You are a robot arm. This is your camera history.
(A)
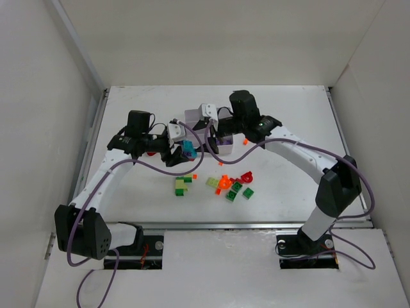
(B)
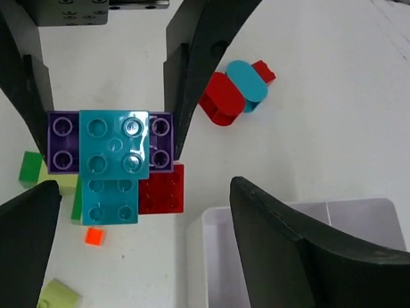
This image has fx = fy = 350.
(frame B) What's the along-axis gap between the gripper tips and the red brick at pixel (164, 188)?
1.4 inches.

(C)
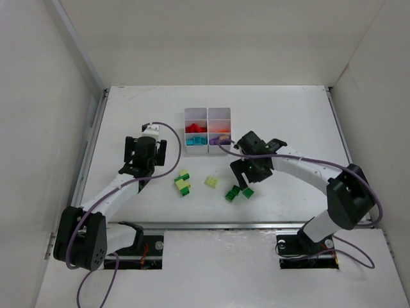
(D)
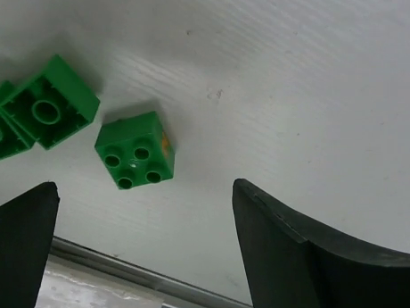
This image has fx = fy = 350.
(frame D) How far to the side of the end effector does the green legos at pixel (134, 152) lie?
Left by 0.2 inches.

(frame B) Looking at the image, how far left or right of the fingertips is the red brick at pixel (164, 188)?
Right by 0.4 inches.

